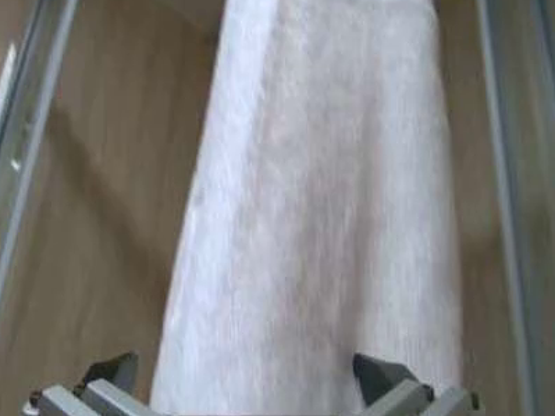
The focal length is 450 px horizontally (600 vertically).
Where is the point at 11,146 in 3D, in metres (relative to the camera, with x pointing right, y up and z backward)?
(-0.330, 0.058, -0.523)

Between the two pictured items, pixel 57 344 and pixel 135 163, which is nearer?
pixel 57 344

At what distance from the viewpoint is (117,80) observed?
108.3 centimetres

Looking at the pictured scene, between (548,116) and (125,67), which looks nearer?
(548,116)

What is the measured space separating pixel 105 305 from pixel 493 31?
82.4 centimetres

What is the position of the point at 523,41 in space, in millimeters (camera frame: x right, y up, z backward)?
(288, 148, -574)

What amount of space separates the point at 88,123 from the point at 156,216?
233mm

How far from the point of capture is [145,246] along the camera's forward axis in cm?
106.5

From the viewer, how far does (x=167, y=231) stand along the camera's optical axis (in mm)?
1111

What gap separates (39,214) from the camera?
915 millimetres

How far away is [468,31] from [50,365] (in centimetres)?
111.2

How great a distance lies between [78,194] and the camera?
0.977 m

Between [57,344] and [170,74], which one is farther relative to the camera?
[170,74]

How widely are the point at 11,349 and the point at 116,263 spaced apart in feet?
0.850

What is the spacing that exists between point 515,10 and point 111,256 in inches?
32.74

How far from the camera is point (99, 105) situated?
1042 mm

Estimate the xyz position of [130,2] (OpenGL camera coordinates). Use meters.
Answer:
(-0.382, 0.400, -1.131)

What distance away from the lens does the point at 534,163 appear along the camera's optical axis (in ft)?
1.700

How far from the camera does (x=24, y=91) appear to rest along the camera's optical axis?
1.812ft

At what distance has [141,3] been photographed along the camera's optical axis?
3.777 feet

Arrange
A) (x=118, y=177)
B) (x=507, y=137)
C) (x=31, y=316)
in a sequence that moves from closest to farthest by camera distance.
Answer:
(x=507, y=137)
(x=31, y=316)
(x=118, y=177)

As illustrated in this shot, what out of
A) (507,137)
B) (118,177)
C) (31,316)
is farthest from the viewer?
(118,177)

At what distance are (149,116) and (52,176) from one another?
0.276 metres
